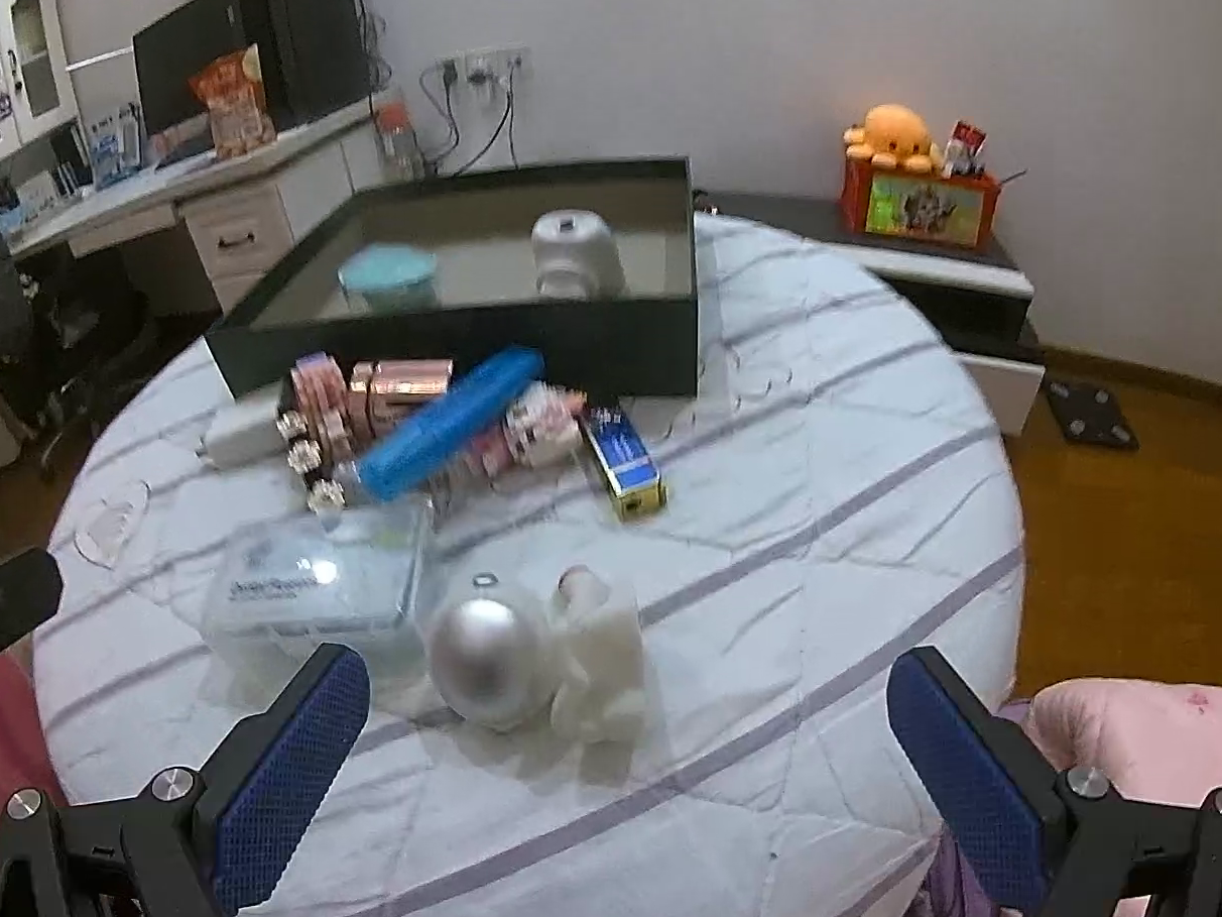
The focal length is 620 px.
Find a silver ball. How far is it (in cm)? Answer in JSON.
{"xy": [492, 648], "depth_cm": 17.3}
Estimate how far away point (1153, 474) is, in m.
1.148
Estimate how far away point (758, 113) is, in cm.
122.2
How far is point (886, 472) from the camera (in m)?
0.254
